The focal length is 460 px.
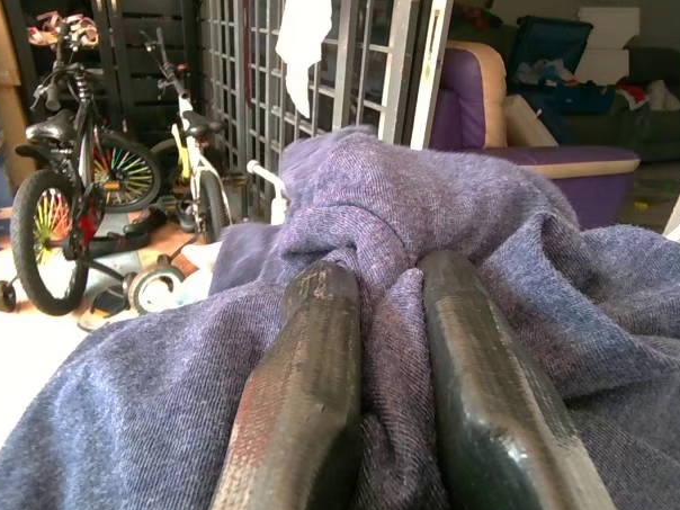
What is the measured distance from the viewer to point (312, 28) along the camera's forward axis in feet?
3.860

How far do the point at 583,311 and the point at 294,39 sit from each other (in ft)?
4.368

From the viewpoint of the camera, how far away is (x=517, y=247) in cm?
9.6

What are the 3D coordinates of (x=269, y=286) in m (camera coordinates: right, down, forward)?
(-0.016, 0.007, 0.105)

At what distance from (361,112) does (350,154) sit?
1.161m

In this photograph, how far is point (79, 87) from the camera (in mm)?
1627

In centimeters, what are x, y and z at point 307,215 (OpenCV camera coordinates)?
(-0.8, -0.9, 10.6)

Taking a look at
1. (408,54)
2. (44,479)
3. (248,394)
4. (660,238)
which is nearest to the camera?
(248,394)

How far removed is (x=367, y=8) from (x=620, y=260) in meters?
1.161

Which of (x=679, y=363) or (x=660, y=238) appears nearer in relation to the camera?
(x=679, y=363)

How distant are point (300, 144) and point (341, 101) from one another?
111.9 cm

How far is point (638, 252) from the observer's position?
10.6cm

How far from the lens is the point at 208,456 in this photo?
7.3 centimetres

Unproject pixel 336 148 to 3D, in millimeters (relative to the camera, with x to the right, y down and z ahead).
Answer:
(-1, -28, 117)

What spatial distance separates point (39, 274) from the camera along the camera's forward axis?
1328mm

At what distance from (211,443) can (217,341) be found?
2.0 centimetres

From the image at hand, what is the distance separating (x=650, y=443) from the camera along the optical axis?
82 millimetres

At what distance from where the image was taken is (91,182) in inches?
60.93

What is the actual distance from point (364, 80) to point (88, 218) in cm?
101.1

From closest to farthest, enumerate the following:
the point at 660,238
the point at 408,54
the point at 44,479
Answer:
the point at 44,479 → the point at 660,238 → the point at 408,54

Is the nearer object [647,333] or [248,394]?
[248,394]

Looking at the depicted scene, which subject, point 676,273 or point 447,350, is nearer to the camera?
point 447,350

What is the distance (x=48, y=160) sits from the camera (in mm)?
1412
